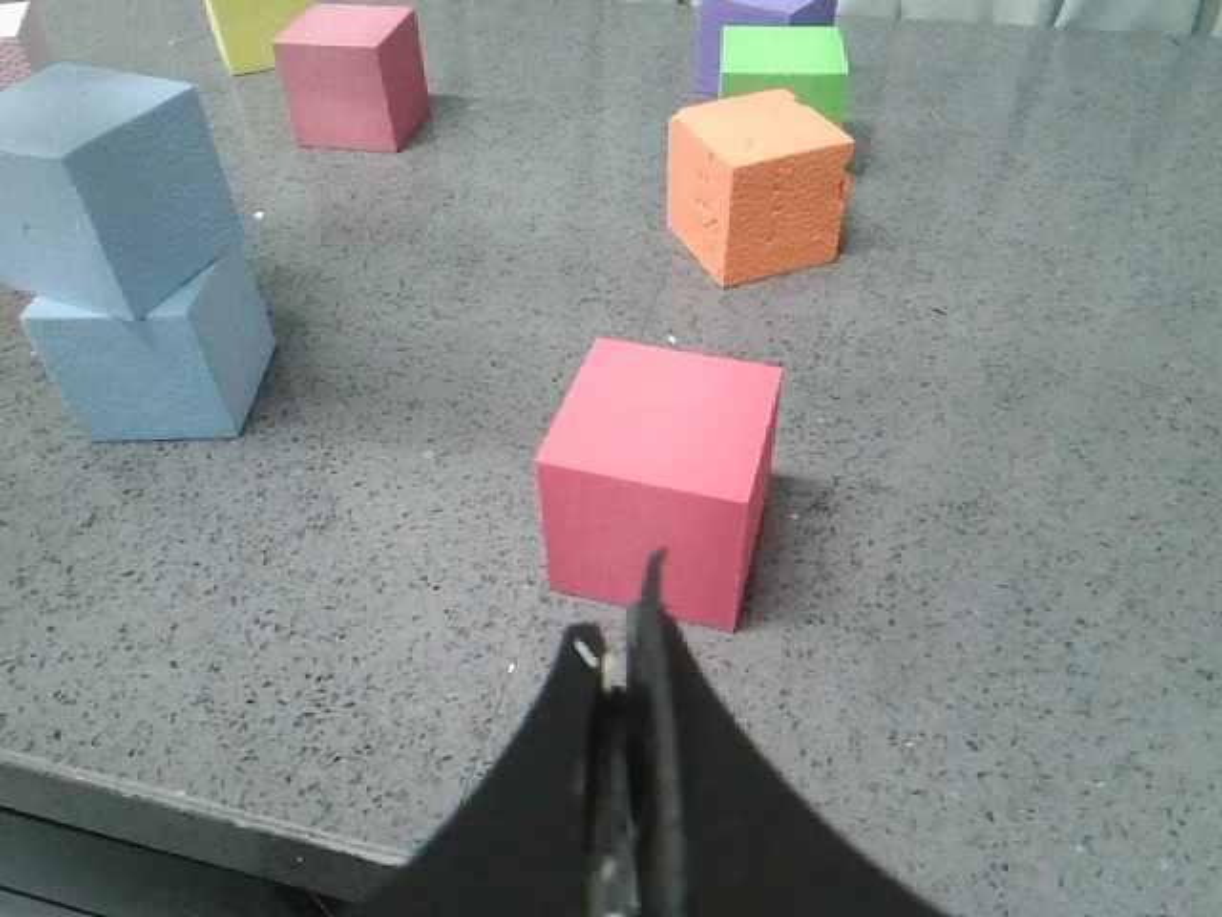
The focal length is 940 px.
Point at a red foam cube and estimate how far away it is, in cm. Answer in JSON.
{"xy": [655, 453], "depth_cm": 26.7}
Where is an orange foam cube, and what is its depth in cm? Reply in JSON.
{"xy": [757, 182], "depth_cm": 39.9}
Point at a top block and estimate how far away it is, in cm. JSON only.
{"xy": [117, 201], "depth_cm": 30.5}
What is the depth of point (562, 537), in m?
0.286
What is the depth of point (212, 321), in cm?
34.6
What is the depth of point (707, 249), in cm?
43.6
